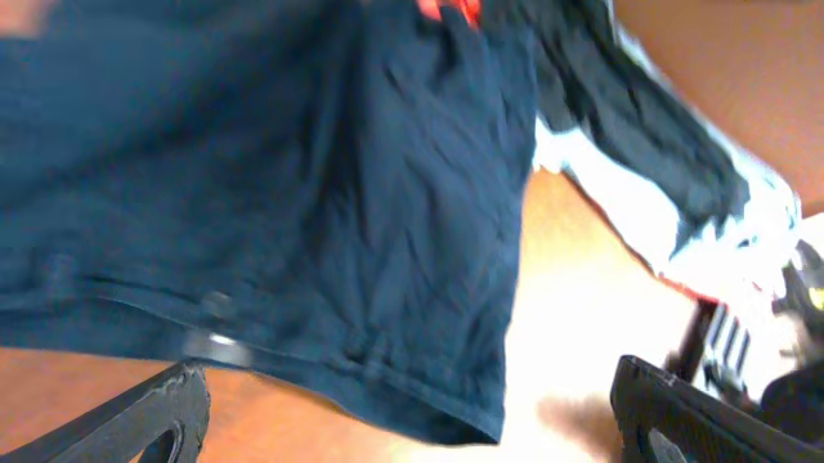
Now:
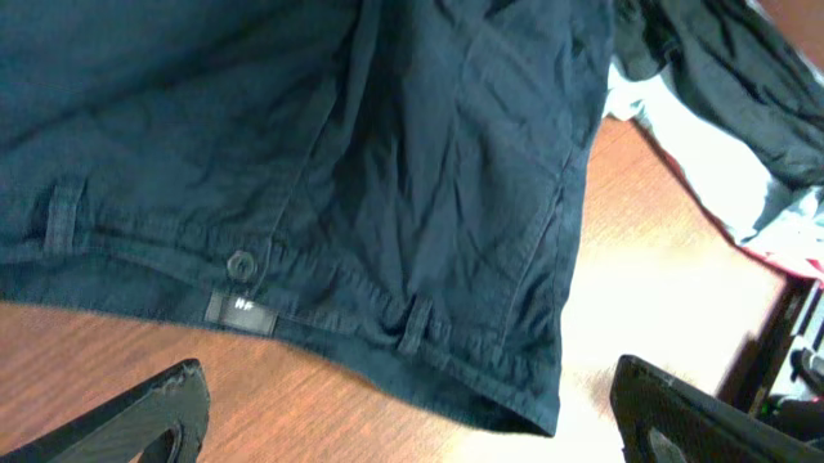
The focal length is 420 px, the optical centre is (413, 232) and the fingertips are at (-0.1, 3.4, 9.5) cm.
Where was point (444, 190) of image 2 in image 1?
[398, 236]
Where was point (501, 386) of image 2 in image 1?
[452, 401]
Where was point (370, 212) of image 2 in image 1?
[334, 257]
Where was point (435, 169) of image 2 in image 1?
[390, 217]
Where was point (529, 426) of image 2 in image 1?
[478, 434]
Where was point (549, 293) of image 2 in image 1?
[493, 321]
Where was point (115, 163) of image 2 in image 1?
[107, 220]
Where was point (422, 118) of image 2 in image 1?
[377, 174]
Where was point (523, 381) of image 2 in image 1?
[472, 395]
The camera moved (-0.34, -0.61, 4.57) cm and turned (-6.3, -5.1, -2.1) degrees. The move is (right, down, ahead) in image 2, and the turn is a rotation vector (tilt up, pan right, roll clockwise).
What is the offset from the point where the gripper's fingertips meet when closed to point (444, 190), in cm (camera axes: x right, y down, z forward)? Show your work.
Same point in image 1: (398, 236)
Lens distortion: small
With the camera's turn undone = (398, 236) rotated by (6.3, 5.1, 2.1) degrees = (436, 190)
Disparity in x = 436 - 444 = -8 px, too small to triangulate
Estimated depth ≈ 30.4 cm
Right of the camera = (x - centre x) * depth / focal length = (444 - 413) * 30.4 / 420 = 2.2 cm
Down from the camera = (y - centre y) * depth / focal length = (190 - 232) * 30.4 / 420 = -3.0 cm
Offset = (right, down, depth) - fingertips = (2.2, -3.0, 30.4) - (-0.1, 3.4, 9.5) = (2.3, -6.4, 20.9) cm
Is that point where the fingertips would close? no
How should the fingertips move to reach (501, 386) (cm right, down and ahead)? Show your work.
Same point in image 1: (452, 401)
Lens distortion: small
With the camera's turn undone = (452, 401) rotated by (6.3, 5.1, 2.1) degrees = (483, 353)
Disparity in y = 353 - 386 = -33 px
Pixels from centre = 353 - 232 = 121 px
Depth = (focal length * move down - pixels from centre * move ahead) / disparity = (420 * (-0.61) - 121 * 4.57) / (-33) = (-256.2 - 552.97) / (-33) = -809.17 / (-33) = 24.5 cm
Right of the camera = (x - centre x) * depth / focal length = (501 - 413) * 24.5 / 420 = 5.1 cm
Down from the camera = (y - centre y) * depth / focal length = (386 - 232) * 24.5 / 420 = 9.0 cm
Offset = (right, down, depth) - fingertips = (5.1, 9.0, 24.5) - (-0.1, 3.4, 9.5) = (5.2, 5.6, 15.0) cm
Is that point where the fingertips would close? no
